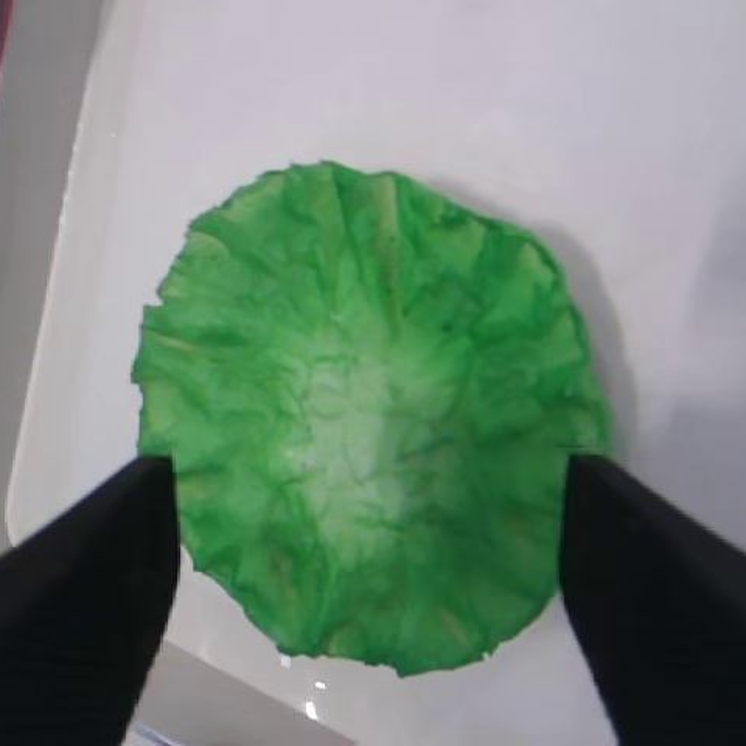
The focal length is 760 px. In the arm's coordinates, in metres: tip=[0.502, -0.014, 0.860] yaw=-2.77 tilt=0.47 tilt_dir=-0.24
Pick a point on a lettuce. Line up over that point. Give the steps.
Lettuce: pixel (367, 474)
Where the gripper would land: (459, 433)
Error right in the image: about -0.023 m
Error up in the image: about -0.012 m
Image right, in the arm's axes = (cos(yaw), sin(yaw)) = (cos(-2.77), sin(-2.77)) = (-0.932, -0.363)
Image up, in the arm's axes = (-sin(yaw), cos(yaw)) = (0.363, -0.932)
Move = error right * image right + error up * image up = -0.023 * (-0.932, -0.363) + (-0.012) * (0.363, -0.932) = (0.017, 0.020) m
Goal = tip + move = (0.502, -0.014) + (0.017, 0.020) = (0.519, 0.006) m
Length of the move = sqrt(0.017^2 + 0.020^2) = 0.026 m
Lined up already (within 0.02 m)? 0.026 >= 0.02, so no
